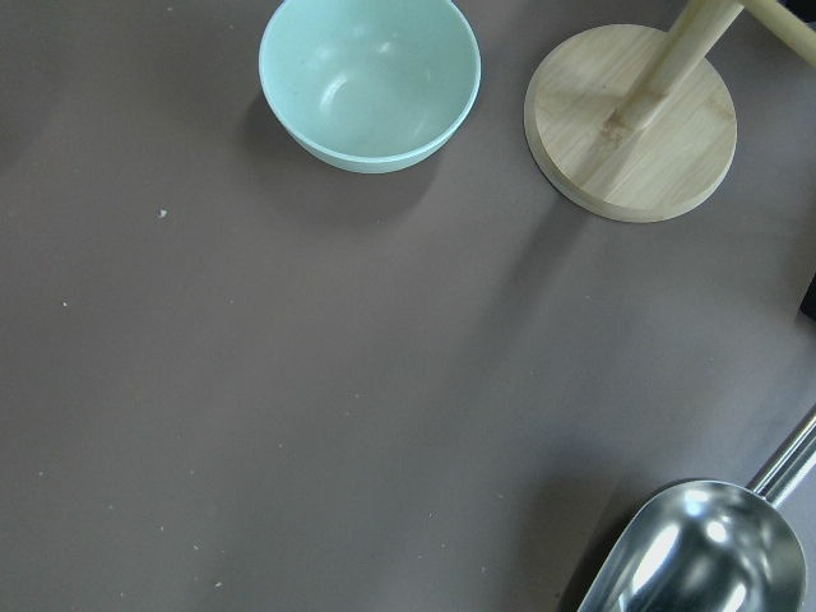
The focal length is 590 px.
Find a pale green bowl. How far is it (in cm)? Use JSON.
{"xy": [370, 82], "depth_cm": 40.7}
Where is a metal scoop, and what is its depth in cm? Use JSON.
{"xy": [709, 545], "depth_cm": 33.4}
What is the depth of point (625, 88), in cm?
41.3
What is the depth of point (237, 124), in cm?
40.4
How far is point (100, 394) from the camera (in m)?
0.36
